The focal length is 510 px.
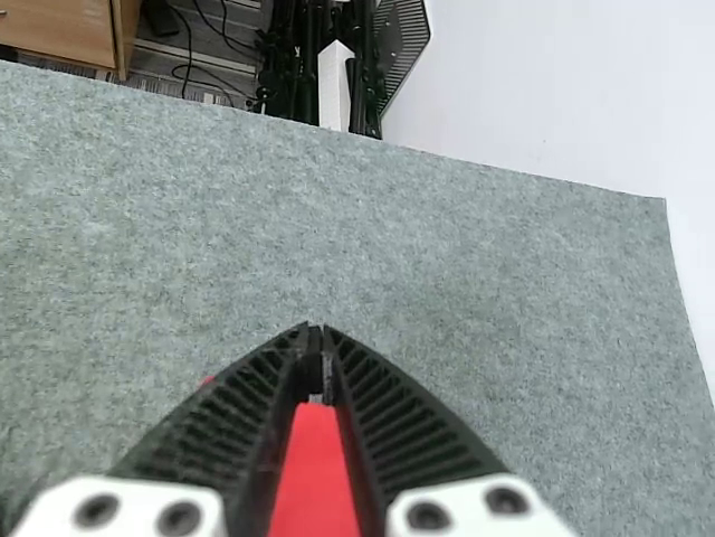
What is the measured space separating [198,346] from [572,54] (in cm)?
53.2

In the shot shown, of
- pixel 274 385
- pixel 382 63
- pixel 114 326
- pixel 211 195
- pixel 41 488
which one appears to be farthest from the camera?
pixel 382 63

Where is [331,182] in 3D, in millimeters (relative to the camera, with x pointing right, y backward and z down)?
(-14, -369, -58)

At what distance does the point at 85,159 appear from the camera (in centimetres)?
32.4

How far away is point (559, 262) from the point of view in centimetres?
39.8

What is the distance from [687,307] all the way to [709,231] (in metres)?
0.063

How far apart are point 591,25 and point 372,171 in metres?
0.366

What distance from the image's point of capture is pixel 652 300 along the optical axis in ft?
1.341

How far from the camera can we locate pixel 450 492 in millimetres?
79

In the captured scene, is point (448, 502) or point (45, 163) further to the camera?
point (45, 163)

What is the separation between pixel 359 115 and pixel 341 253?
782 mm

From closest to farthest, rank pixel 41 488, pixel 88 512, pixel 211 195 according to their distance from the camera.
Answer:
1. pixel 88 512
2. pixel 41 488
3. pixel 211 195

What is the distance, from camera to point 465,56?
82.9 centimetres

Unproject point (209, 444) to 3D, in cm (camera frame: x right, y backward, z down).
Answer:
(-2.6, -9.2, 3.3)

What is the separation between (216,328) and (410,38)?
901 millimetres

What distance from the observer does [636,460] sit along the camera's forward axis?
1.157 ft

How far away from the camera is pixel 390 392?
0.111 m

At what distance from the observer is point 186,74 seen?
123.3 centimetres

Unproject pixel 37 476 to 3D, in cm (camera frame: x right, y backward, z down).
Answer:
(-15.6, -25.1, 10.6)

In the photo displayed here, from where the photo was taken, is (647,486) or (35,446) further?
(647,486)

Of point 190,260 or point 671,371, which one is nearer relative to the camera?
point 190,260

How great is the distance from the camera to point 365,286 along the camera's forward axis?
1.130ft

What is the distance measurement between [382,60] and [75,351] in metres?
1.030
